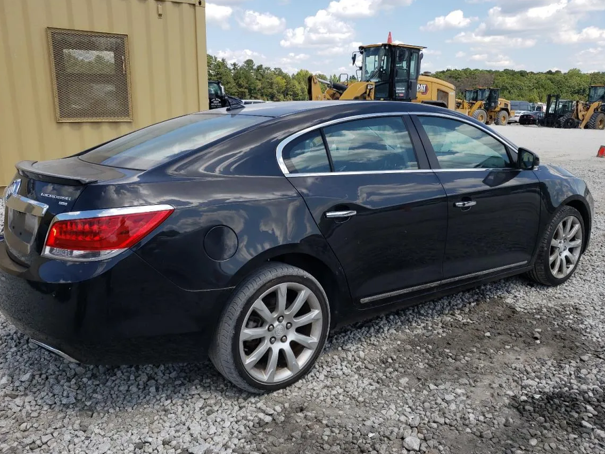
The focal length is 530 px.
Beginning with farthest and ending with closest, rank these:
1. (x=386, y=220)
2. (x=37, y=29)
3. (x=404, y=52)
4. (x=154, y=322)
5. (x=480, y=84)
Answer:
(x=480, y=84) → (x=404, y=52) → (x=37, y=29) → (x=386, y=220) → (x=154, y=322)

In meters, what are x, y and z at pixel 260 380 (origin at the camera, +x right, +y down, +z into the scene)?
(-0.22, 0.80, 2.77)

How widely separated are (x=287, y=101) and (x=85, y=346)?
6.92ft

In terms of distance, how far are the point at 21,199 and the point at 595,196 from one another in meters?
8.86

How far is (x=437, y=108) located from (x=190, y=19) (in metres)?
6.26

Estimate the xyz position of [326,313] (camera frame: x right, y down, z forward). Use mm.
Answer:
(133, 478, 2948)

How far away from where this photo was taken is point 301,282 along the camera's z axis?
280cm

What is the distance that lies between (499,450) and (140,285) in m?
1.78

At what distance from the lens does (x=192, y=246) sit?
245 centimetres

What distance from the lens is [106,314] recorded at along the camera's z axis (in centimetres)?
235

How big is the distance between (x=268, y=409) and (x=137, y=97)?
7.04m

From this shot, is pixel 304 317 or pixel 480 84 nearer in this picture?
pixel 304 317

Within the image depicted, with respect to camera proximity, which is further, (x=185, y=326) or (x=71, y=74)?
(x=71, y=74)

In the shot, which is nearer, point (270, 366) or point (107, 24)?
point (270, 366)

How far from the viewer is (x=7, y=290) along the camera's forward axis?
260 cm

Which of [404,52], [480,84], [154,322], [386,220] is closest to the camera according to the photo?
[154,322]

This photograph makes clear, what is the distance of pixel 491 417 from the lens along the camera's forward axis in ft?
8.68

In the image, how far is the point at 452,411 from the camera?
2.70m

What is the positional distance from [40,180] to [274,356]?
4.80 ft

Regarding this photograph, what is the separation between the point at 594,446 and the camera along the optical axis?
2417 millimetres

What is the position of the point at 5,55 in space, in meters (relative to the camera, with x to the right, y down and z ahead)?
(-4.21, -2.43, 7.53)

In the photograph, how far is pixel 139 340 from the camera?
2.45 meters

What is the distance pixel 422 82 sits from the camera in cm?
2030
